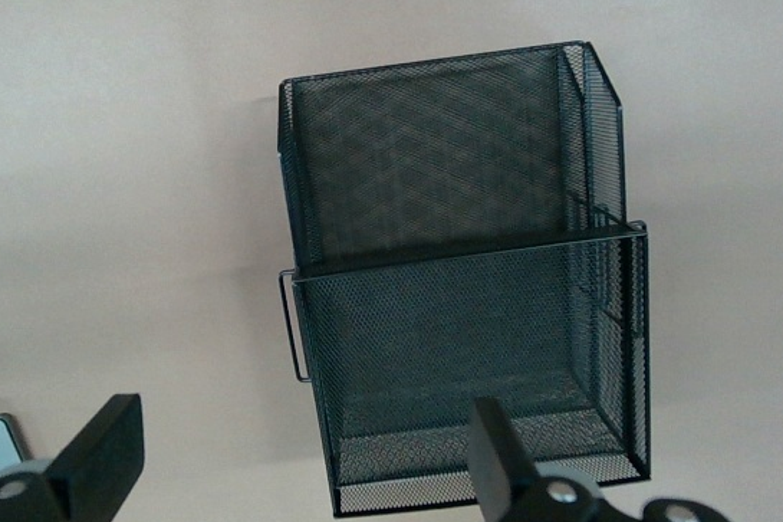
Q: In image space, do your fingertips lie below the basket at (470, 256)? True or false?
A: true
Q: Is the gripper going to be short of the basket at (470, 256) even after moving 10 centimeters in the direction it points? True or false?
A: true
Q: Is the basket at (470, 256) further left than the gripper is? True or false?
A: false
